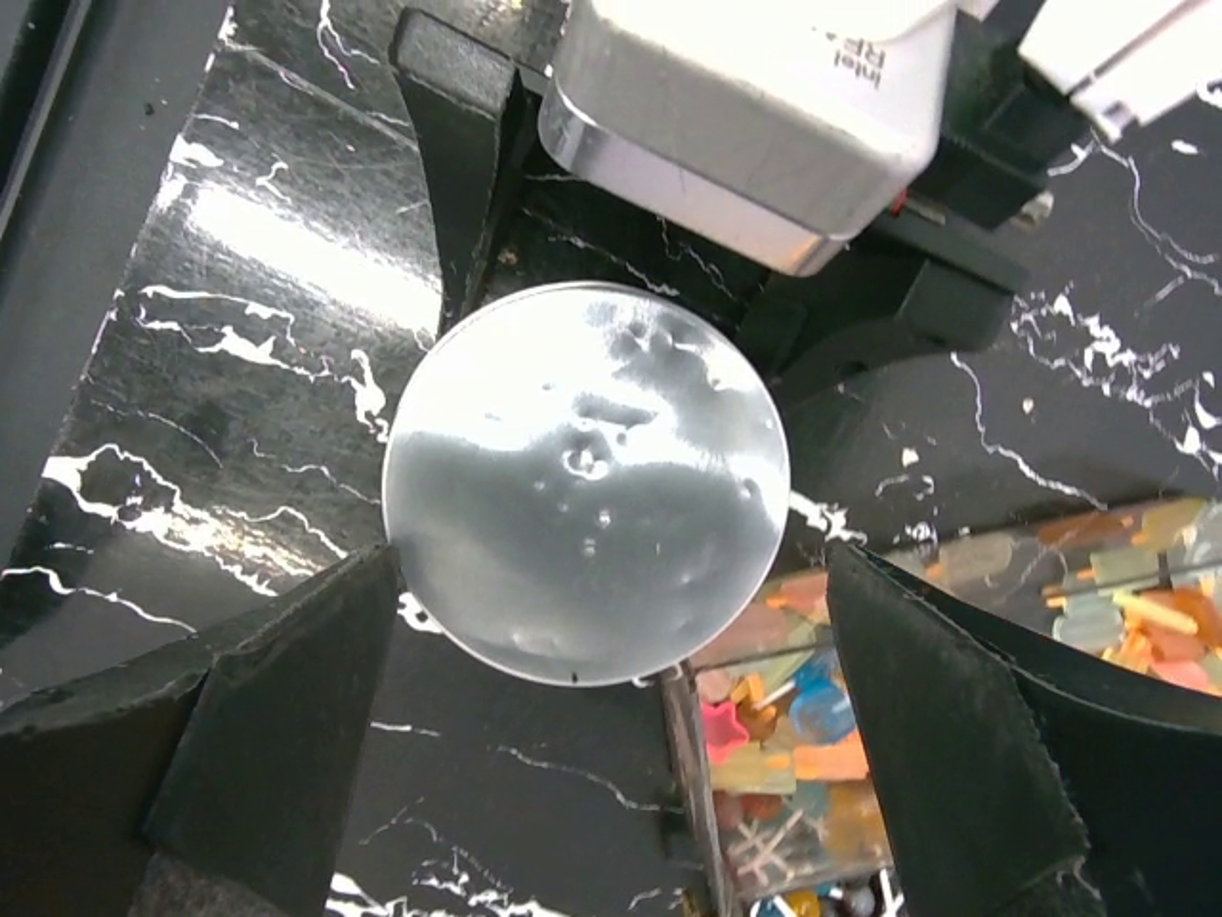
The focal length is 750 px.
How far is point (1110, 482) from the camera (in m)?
0.286
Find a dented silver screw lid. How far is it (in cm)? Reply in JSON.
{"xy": [587, 505], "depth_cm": 15.1}
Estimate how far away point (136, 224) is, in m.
0.225
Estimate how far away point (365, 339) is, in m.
0.236
